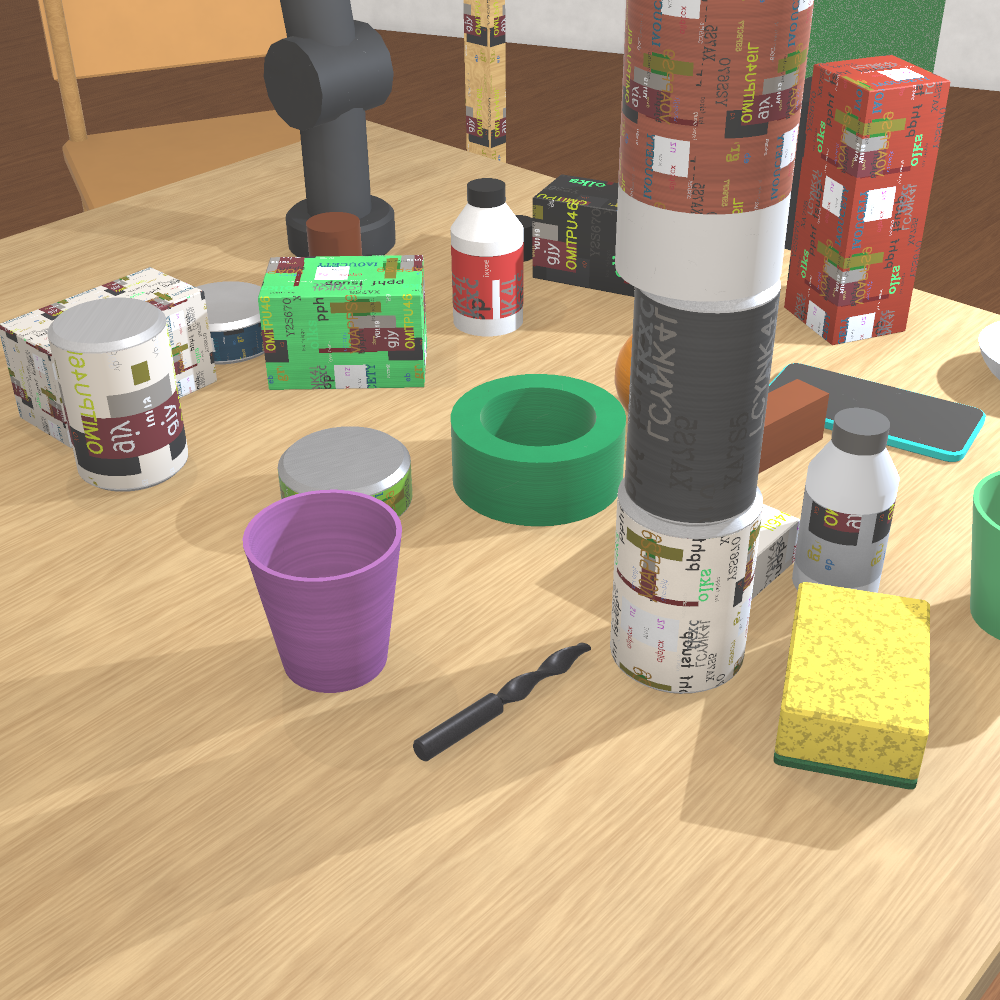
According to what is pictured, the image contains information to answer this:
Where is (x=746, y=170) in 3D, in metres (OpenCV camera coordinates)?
(0.102, -0.136, 0.544)

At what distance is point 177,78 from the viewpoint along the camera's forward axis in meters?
4.008

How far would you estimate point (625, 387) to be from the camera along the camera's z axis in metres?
0.905

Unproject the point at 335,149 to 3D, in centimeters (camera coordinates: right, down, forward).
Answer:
(-14.2, -30.2, 113.3)

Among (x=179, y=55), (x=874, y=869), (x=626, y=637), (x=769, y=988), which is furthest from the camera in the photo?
(x=179, y=55)

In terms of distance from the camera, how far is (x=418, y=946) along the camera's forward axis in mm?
574

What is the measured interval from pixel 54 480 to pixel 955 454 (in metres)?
0.609

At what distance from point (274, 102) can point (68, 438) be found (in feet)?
1.245

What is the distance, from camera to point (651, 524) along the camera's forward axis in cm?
65.2

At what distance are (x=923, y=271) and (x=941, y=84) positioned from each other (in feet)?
6.380

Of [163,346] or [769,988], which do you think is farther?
[163,346]

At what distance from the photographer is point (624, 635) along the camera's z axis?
0.702 meters

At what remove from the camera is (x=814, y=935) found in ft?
1.894

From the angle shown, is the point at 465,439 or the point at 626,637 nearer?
the point at 626,637

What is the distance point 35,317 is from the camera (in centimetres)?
92.3

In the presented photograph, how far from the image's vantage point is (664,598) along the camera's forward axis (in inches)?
26.34

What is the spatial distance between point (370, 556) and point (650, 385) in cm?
20.1
